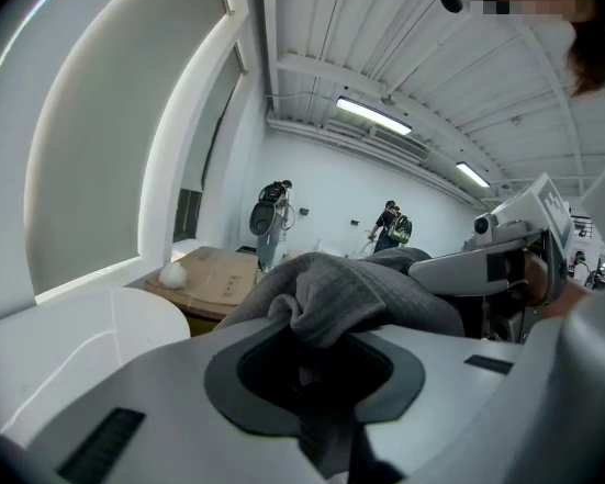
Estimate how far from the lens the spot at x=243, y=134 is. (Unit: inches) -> Its depth is about 69.3 in.
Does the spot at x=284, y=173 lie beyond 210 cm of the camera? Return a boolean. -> True
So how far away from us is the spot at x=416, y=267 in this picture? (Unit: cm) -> That's 10.2 cm.
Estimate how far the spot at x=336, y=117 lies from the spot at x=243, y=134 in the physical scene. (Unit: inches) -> About 72.6 in.
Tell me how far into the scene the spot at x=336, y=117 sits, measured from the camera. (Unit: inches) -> Looks like 100.4 in.
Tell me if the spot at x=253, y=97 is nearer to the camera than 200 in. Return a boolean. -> True
